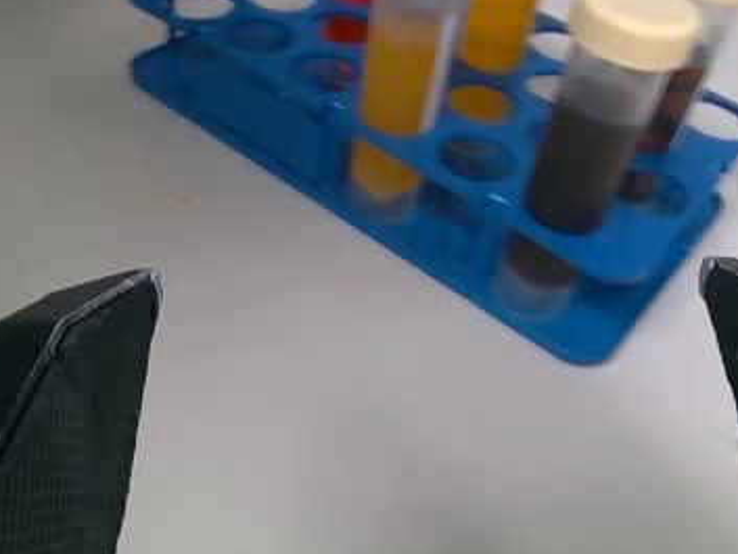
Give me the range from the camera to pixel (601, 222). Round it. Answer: About 27cm
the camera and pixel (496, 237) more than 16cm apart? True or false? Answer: True
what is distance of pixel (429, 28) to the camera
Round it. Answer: About 27cm
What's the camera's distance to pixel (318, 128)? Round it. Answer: About 31cm
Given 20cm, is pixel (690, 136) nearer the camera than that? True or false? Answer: False
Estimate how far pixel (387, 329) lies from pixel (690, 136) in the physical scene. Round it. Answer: About 14cm
